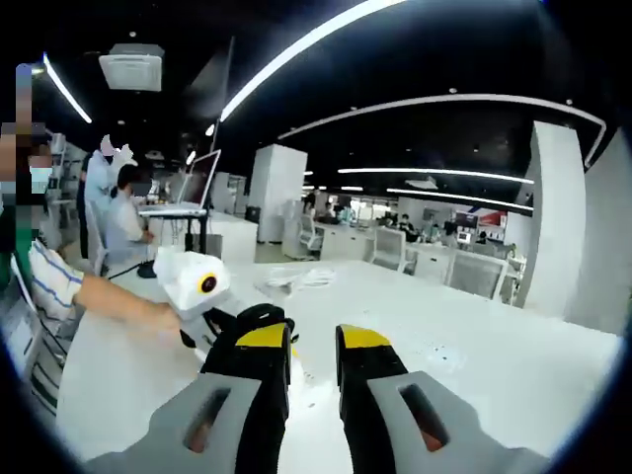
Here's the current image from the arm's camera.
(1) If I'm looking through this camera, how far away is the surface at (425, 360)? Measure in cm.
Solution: 30.5
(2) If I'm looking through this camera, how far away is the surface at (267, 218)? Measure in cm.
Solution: 464.5
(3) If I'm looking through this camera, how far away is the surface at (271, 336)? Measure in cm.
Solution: 9.2
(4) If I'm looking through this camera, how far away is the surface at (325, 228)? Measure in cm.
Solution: 335.4
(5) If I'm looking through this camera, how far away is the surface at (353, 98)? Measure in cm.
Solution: 262.6
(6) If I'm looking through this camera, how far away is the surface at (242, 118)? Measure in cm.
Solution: 383.7
